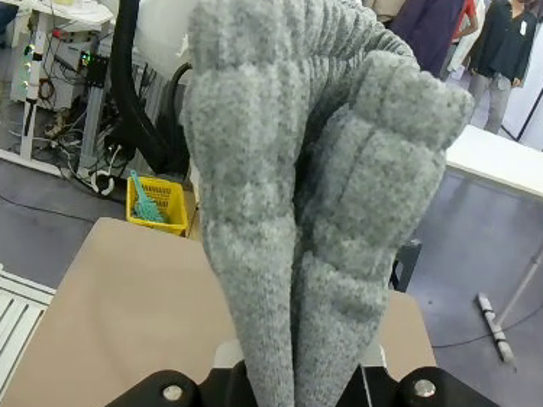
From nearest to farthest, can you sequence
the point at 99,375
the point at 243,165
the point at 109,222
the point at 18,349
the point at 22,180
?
the point at 243,165 → the point at 99,375 → the point at 18,349 → the point at 109,222 → the point at 22,180

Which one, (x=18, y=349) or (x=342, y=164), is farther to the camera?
(x=18, y=349)

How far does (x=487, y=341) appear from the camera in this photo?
2.263 m

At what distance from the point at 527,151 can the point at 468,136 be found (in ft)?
1.169

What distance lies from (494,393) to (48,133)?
2495 millimetres

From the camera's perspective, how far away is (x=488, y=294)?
263.8 centimetres

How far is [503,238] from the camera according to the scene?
3304 millimetres

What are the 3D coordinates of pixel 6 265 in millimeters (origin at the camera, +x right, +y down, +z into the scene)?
(-1017, 252, 1838)

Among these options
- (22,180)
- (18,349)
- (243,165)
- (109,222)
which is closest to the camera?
(243,165)

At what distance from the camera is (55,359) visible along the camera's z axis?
0.601 m

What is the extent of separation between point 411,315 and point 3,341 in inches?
27.08

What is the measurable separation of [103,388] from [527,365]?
85.18 inches

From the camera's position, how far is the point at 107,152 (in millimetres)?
2544

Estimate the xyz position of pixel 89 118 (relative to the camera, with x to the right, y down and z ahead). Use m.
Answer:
(-0.888, -0.400, 2.421)

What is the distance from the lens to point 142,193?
237.4 cm

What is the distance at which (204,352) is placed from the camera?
0.697 metres

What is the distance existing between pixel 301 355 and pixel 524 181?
193.5 centimetres

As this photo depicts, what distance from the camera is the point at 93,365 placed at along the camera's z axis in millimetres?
616

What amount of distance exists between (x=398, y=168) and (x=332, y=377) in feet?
0.126

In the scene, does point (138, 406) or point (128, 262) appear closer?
point (138, 406)

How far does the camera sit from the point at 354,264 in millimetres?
86

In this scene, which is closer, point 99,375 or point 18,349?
point 99,375

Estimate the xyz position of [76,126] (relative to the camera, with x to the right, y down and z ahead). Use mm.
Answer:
(-1079, -405, 2734)
